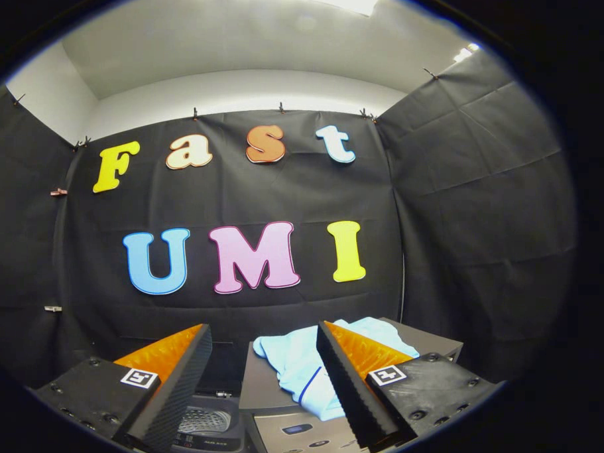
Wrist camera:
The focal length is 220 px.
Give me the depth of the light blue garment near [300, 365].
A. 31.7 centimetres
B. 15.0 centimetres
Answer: A.
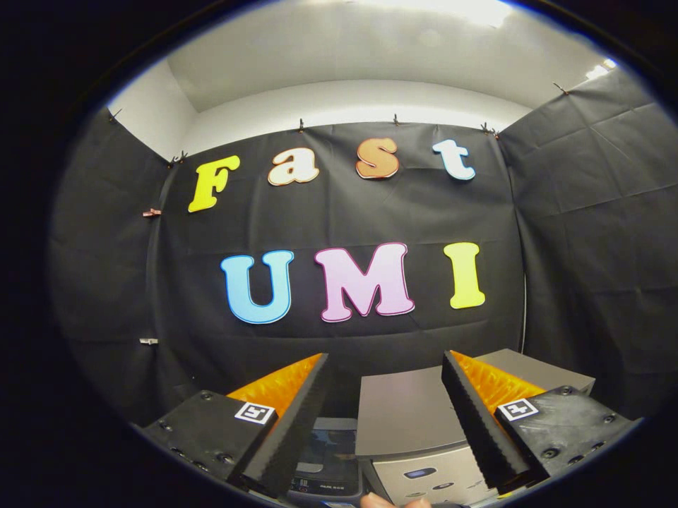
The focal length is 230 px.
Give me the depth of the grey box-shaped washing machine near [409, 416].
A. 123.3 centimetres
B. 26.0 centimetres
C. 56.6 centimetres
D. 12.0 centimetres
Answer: B.
